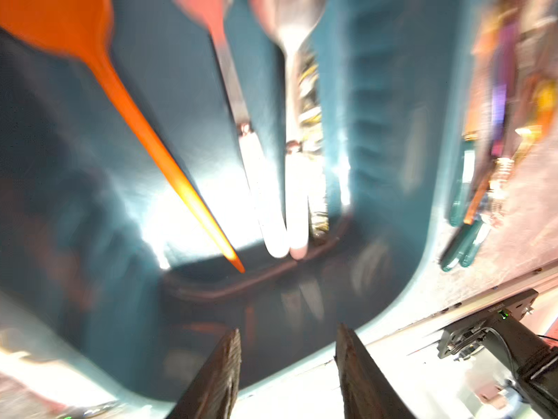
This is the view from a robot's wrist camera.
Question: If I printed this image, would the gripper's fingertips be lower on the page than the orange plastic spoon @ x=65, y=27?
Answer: yes

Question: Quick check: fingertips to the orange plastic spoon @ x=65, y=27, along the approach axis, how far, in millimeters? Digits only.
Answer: 41

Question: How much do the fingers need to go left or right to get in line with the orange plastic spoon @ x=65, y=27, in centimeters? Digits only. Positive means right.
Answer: -8.1

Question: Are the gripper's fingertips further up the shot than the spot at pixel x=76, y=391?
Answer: yes

